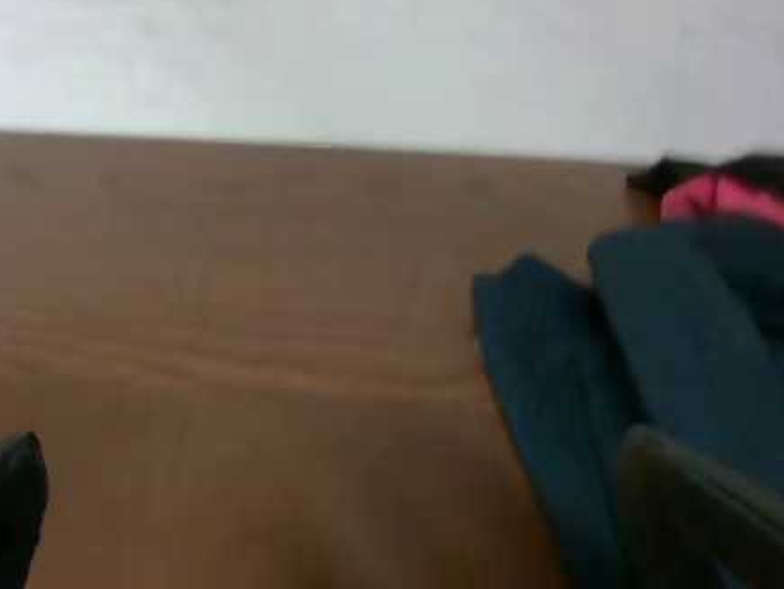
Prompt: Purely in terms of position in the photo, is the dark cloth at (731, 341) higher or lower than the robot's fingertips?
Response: In the photo, the dark cloth at (731, 341) appears higher than the robot's fingertips.

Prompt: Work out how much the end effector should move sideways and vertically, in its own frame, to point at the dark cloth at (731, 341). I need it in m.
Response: Aligning the claw with the dark cloth at (731, 341) in the tool frame takes 0.191 m right and 0.075 m down.

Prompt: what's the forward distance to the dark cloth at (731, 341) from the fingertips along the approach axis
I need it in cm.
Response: Around 16.3 cm forward.

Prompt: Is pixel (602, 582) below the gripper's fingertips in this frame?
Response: Yes.

